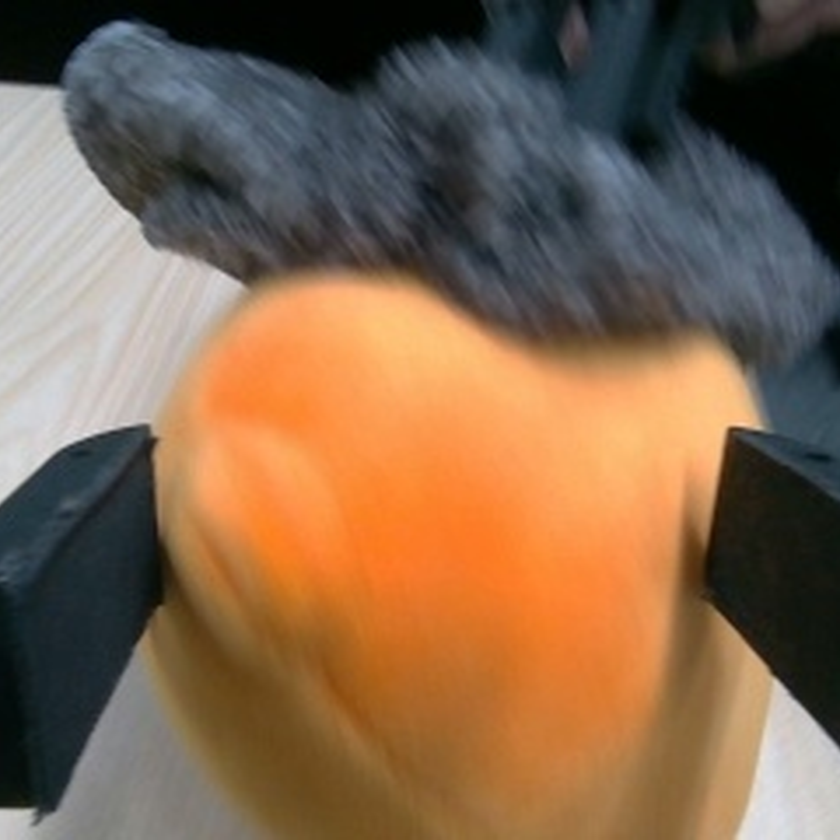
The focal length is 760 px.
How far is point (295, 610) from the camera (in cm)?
8.3
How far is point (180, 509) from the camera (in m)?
0.09
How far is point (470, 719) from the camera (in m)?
0.09
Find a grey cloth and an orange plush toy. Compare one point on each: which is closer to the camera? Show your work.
Grey cloth: pixel (432, 173), depth ≈ 11.3 cm
Orange plush toy: pixel (453, 666), depth ≈ 8.4 cm
Comparison: 8.4 < 11.3
Closer to the camera: orange plush toy
